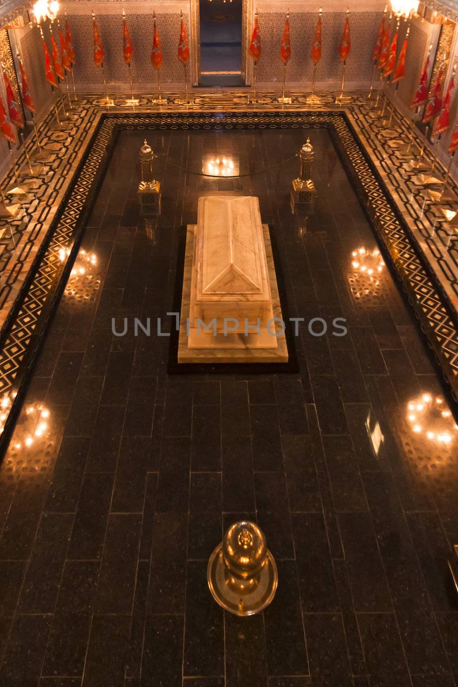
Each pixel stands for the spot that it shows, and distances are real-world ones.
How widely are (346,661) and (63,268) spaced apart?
4.23 metres

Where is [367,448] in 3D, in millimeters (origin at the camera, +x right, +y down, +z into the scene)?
(991, 746, 3677)

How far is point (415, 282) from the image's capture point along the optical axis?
201 inches

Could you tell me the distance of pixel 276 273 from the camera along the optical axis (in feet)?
17.1

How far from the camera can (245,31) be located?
9.16 metres

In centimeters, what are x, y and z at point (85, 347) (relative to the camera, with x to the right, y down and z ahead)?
(-125, 3, 442)

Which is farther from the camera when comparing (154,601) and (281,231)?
(281,231)

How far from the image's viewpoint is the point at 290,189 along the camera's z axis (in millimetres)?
6660

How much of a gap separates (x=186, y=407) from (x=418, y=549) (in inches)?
72.3

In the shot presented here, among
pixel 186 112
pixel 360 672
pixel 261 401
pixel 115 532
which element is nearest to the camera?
pixel 360 672

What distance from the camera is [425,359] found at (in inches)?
170

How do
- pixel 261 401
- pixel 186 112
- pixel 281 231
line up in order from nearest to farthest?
pixel 261 401
pixel 281 231
pixel 186 112

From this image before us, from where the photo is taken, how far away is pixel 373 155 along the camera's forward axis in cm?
748

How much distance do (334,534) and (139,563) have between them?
1.20 meters

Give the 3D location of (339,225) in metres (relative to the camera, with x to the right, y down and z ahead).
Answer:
(1.30, -1.39, 5.97)

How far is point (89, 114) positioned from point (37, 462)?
7241 millimetres

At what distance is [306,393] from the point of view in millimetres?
4051

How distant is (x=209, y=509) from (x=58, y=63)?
799cm

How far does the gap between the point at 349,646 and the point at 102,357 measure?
276cm

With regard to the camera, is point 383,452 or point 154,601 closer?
point 154,601

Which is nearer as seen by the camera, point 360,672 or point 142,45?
point 360,672

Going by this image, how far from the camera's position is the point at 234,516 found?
3.28m

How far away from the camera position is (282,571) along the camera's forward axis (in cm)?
305
